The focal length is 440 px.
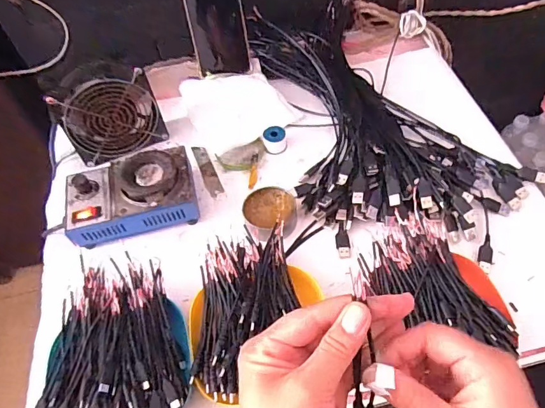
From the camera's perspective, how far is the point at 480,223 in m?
0.492

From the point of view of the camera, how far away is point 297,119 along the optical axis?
0.639 metres

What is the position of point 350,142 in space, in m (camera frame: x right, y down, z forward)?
(0.103, -0.079, 0.579)

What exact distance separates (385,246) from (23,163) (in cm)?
67.7

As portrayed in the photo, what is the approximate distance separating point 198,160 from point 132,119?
0.316 ft

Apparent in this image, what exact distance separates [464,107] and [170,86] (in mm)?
445

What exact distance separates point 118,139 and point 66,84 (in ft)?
0.283

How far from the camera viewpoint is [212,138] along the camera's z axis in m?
0.638

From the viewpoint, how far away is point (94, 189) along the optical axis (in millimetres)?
545

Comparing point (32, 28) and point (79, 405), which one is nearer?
point (79, 405)

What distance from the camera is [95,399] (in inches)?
14.76

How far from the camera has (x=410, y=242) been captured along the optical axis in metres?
0.446

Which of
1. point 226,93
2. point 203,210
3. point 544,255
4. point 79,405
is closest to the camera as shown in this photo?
point 79,405

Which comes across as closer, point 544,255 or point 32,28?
point 544,255

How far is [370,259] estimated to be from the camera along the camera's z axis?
451 mm

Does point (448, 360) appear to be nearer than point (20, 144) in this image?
Yes

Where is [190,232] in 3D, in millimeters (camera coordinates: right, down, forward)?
(-98, 37, 543)

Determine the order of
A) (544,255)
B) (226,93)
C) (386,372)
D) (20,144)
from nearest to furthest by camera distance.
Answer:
(386,372), (544,255), (226,93), (20,144)

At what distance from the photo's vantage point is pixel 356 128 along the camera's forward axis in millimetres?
569

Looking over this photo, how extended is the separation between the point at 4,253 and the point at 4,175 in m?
0.318

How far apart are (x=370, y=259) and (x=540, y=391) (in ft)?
1.271

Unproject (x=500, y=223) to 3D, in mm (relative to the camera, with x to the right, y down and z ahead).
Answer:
(268, 23, 497)

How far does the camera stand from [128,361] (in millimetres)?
397
